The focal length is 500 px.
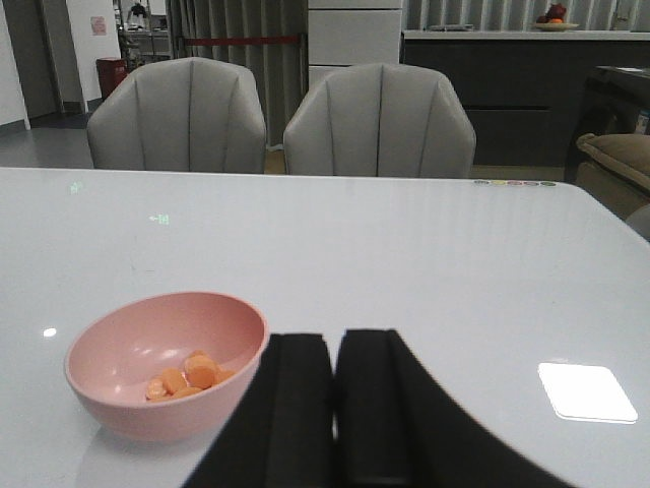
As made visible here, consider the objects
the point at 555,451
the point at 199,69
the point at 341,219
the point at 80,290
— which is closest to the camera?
the point at 555,451

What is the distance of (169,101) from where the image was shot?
140.5 centimetres

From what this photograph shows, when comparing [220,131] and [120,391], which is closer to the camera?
[120,391]

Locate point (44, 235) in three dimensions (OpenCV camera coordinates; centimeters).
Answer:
(-36.9, 0.4, 66.9)

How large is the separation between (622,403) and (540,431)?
78mm

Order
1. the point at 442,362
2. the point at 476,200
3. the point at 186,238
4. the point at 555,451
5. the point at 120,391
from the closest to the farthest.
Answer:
the point at 555,451 → the point at 120,391 → the point at 442,362 → the point at 186,238 → the point at 476,200

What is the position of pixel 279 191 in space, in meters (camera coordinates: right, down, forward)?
(-0.072, -0.069, 0.848)

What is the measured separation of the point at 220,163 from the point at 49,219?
70.3 cm

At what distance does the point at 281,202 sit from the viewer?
793mm

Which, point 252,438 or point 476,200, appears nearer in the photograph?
point 252,438

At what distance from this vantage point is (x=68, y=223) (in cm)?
70.8

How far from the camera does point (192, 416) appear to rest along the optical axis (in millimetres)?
300

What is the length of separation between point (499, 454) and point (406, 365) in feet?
0.089

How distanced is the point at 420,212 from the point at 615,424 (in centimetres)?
43.1

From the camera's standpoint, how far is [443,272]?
57.4 cm

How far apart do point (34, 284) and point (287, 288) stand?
273mm

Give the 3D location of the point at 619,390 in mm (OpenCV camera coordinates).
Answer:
(230, 123, 391)

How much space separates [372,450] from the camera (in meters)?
0.081

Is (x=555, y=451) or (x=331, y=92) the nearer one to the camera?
(x=555, y=451)

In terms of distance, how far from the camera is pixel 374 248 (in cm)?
63.5

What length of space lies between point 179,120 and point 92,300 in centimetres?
99.9

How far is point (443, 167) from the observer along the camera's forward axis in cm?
123.5

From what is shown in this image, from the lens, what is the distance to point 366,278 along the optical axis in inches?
22.04
